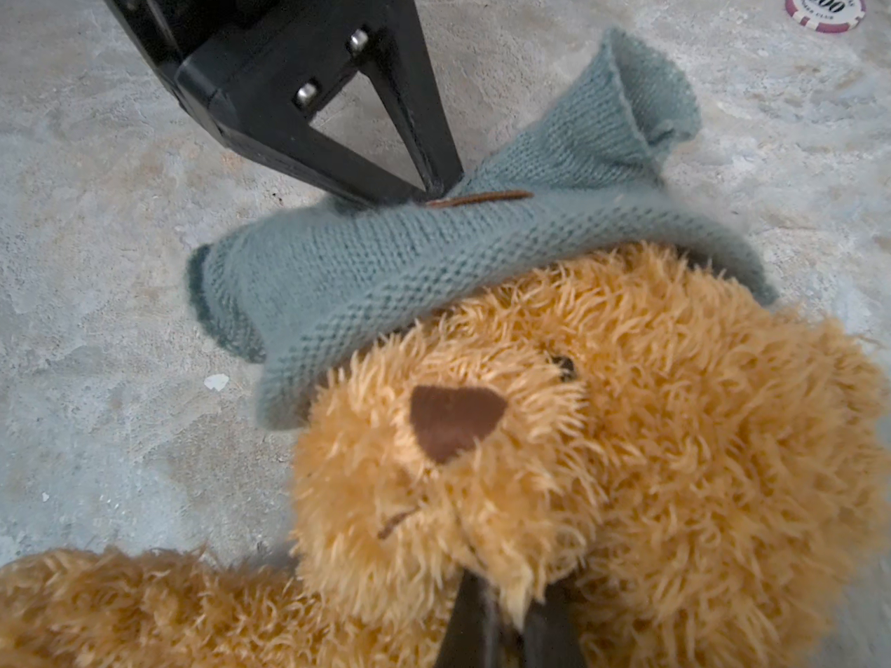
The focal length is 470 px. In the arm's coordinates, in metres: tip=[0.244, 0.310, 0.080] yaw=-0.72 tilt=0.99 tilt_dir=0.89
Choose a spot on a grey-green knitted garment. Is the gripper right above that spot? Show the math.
Grey-green knitted garment: pixel (328, 274)
Where the gripper would land: (491, 562)
Gap right in the picture ~ -0.035 m
Gap up in the picture ~ 0.052 m
Picture right, in the arm's axes = (cos(yaw), sin(yaw)) = (cos(-0.72), sin(-0.72)) = (0.752, -0.659)
Picture up, in the arm's axes = (-sin(yaw), cos(yaw)) = (0.659, 0.752)
Move = gap right * picture right + gap up * picture up = -0.035 * (0.752, -0.659) + 0.052 * (0.659, 0.752) = (0.008, 0.062) m
Goal = tip + move = (0.244, 0.310) + (0.008, 0.062) = (0.252, 0.372) m
Distance to move = sqrt(0.008**2 + 0.062**2) = 0.063 m
Lined up (within 0.02 m)? 0.063 >= 0.02, so no
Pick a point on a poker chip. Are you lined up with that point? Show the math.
Poker chip: pixel (824, 3)
Where the gripper would land: (491, 562)
Gap right in the picture ~ 0.181 m
Gap up in the picture ~ 0.256 m
Picture right, in the arm's axes = (cos(yaw), sin(yaw)) = (cos(-0.72), sin(-0.72)) = (0.752, -0.659)
Picture up, in the arm's axes = (-sin(yaw), cos(yaw)) = (0.659, 0.752)
Move = gap right * picture right + gap up * picture up = 0.181 * (0.752, -0.659) + 0.256 * (0.659, 0.752) = (0.305, 0.073) m
Goal = tip + move = (0.244, 0.310) + (0.305, 0.073) = (0.549, 0.383) m
Distance to move = sqrt(0.305**2 + 0.073**2) = 0.314 m
Lined up (within 0.02 m)? 0.314 >= 0.02, so no
